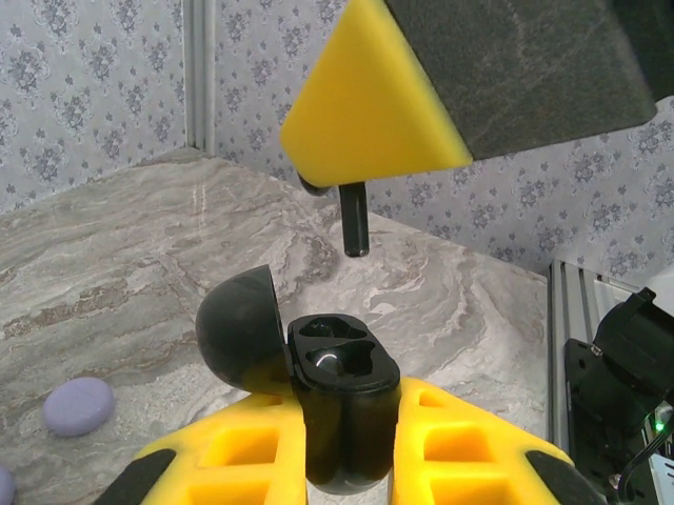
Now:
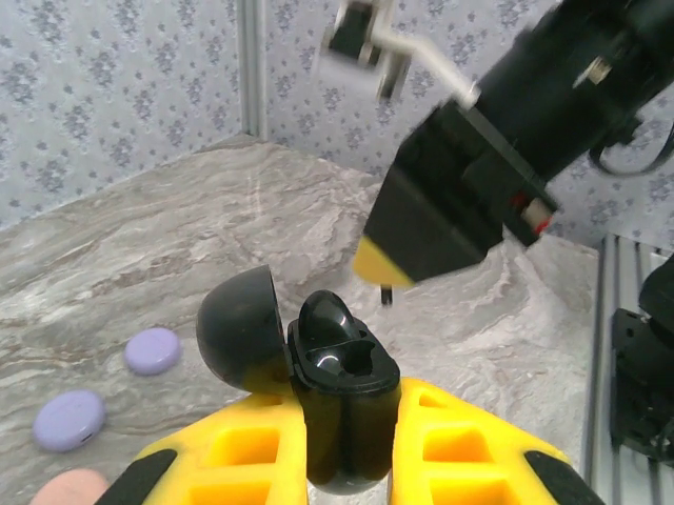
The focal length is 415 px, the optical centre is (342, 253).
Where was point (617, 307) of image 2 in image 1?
[568, 337]
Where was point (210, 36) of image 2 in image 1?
[153, 42]
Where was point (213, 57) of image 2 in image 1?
[156, 64]
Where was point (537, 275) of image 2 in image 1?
[492, 304]
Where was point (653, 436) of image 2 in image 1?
[611, 474]
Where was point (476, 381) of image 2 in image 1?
hidden
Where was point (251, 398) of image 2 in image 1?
on the gripper
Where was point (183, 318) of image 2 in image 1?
[117, 362]
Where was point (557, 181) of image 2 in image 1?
[509, 208]
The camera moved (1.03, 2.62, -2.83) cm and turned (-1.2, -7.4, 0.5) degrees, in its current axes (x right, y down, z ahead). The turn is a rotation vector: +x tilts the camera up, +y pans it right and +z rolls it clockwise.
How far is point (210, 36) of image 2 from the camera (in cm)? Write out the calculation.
Same point in image 1: (153, 42)
Lens distortion: small
Corrected for the turn = (153, 42) rotated by (1.2, 7.4, -0.5) degrees = (211, 43)
Disparity in y = 43 - 36 = 7 px, too small to triangulate
Depth by eye ≈ 75.6 cm
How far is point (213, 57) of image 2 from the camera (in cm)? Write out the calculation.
Same point in image 1: (156, 64)
Lens distortion: small
Corrected for the turn = (156, 64) rotated by (1.2, 7.4, -0.5) degrees = (214, 64)
Disparity in y = 64 - 57 = 7 px, too small to triangulate
Depth by eye ≈ 77.8 cm
